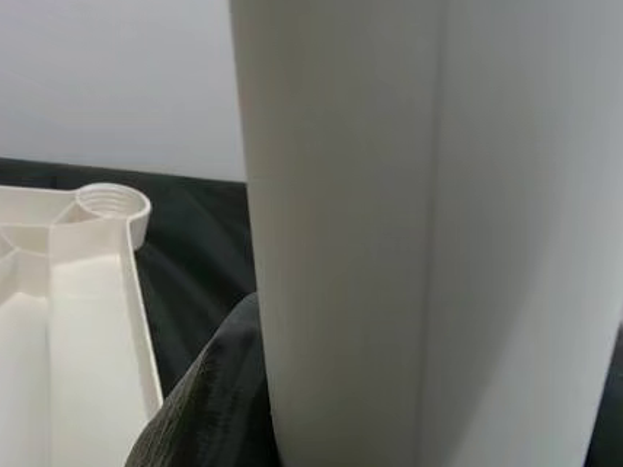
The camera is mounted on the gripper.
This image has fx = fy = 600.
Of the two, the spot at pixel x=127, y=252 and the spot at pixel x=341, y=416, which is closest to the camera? The spot at pixel x=341, y=416.
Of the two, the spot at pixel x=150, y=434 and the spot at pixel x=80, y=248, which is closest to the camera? The spot at pixel x=150, y=434.
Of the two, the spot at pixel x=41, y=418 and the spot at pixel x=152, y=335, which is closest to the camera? The spot at pixel x=41, y=418.
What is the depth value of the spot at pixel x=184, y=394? Approximately 6.5 cm.
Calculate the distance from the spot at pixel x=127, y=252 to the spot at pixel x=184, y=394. Approximately 41.6 cm.
